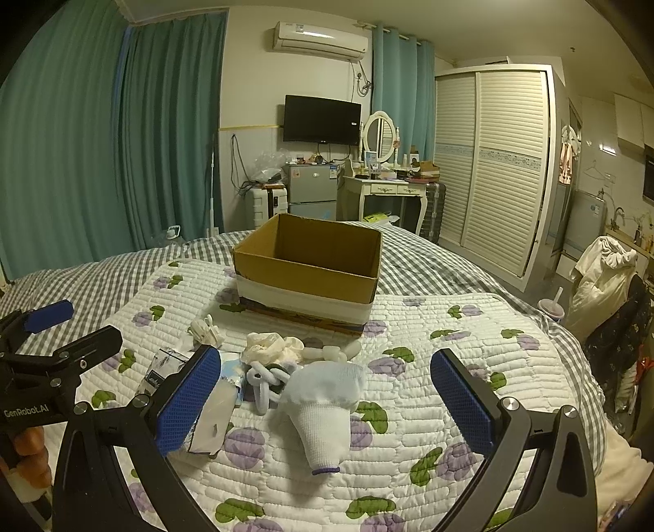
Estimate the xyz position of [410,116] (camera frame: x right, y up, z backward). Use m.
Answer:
(0.875, 1.643, -2.144)

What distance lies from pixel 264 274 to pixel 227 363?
0.451 ft

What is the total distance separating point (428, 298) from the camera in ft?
1.52

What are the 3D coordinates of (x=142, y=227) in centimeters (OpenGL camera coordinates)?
(-161.4, 41.4, -175.1)

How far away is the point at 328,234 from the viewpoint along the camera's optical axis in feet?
1.65

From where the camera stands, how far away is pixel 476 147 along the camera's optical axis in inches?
73.89

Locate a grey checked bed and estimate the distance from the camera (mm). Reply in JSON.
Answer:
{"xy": [429, 262], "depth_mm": 556}

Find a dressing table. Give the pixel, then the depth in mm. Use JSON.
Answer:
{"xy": [388, 192], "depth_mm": 2053}

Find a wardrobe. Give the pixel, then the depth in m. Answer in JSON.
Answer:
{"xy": [499, 164], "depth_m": 1.699}

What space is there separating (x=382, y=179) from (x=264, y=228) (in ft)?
6.24

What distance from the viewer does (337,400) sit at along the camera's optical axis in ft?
0.66

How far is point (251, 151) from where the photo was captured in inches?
73.87

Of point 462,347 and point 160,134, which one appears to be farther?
point 160,134

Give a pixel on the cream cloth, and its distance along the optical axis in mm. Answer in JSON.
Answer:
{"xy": [270, 346], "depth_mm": 282}

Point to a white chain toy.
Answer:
(266, 381)

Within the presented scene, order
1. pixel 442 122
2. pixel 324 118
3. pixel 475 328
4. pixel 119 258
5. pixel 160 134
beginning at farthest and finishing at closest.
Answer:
pixel 442 122, pixel 324 118, pixel 160 134, pixel 119 258, pixel 475 328

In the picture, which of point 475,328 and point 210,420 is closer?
point 210,420

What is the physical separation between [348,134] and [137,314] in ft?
7.34

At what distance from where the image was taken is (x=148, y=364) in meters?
0.28

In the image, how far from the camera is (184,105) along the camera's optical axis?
4.900 ft

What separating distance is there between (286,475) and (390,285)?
1.346 ft

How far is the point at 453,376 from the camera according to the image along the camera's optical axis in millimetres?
83
